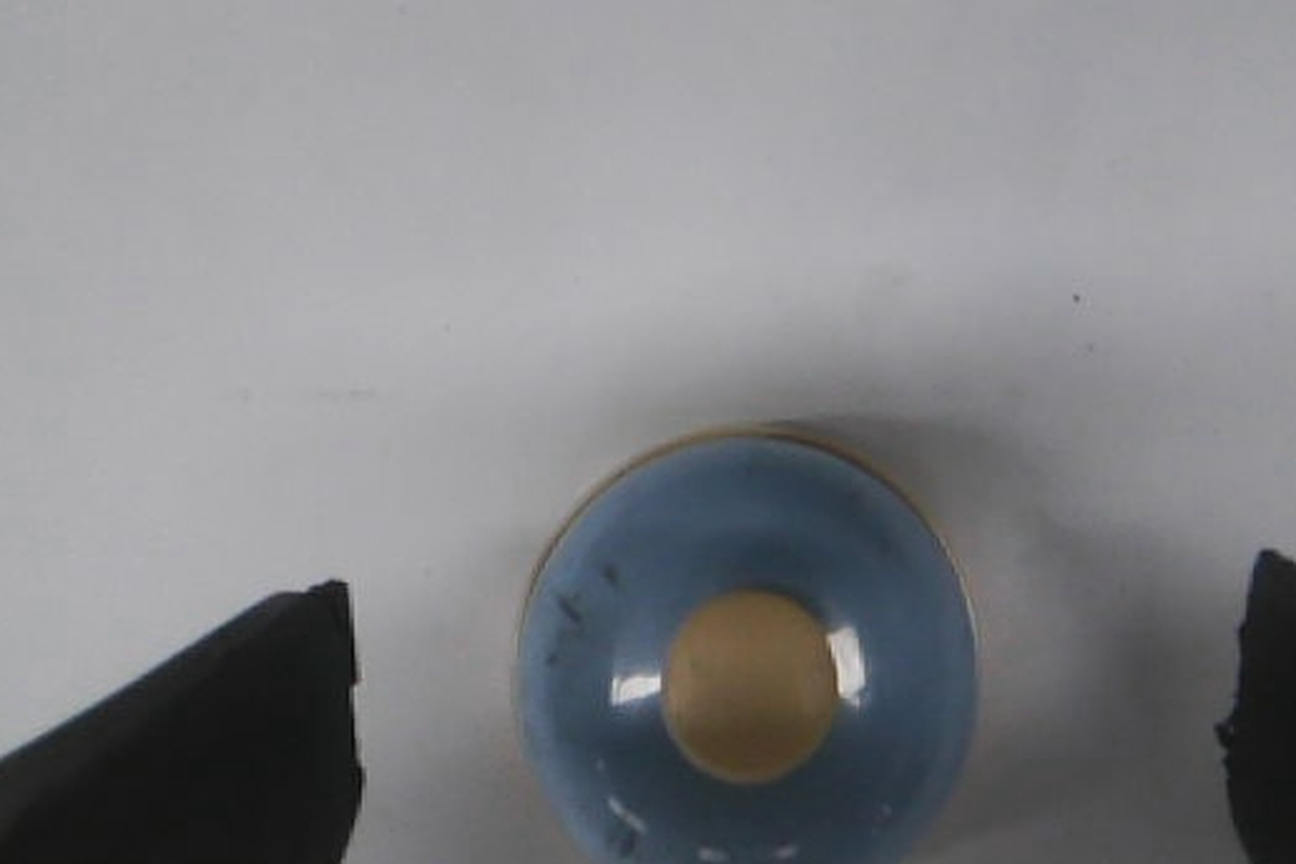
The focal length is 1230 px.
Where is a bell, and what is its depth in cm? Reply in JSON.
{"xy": [747, 702], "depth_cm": 14.0}
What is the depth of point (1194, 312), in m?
0.190
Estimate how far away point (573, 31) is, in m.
0.194
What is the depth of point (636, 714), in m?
0.143
